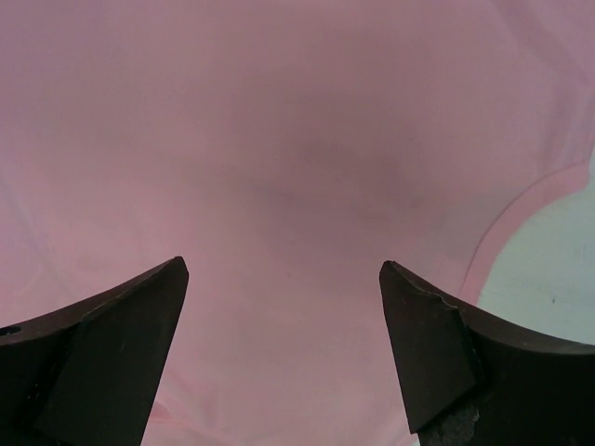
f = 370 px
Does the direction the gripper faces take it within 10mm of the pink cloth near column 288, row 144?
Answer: No.
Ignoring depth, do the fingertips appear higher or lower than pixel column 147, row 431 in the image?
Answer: Higher.
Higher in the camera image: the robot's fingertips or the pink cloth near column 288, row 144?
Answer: The pink cloth near column 288, row 144.
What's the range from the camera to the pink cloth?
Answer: 242mm.
